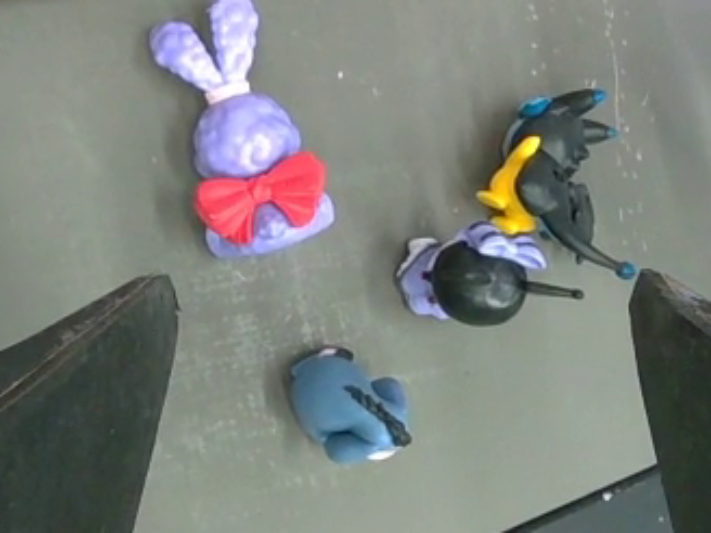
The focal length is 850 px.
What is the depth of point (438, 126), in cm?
35.4
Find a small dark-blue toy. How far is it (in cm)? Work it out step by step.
Pixel: (345, 401)
Opposite edges: (292, 408), (409, 400)
Span in pixels = sqrt((409 - 292)^2 + (408 - 400)^2) = 117 px
True span ≈ 4.1 cm
Depth = focal length * true span / span in pixels = 850 * 4.1 / 117 = 29.8 cm
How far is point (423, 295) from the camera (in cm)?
32.5
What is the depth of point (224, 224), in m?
0.275
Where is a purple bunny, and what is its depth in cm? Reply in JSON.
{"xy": [243, 131], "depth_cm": 28.0}
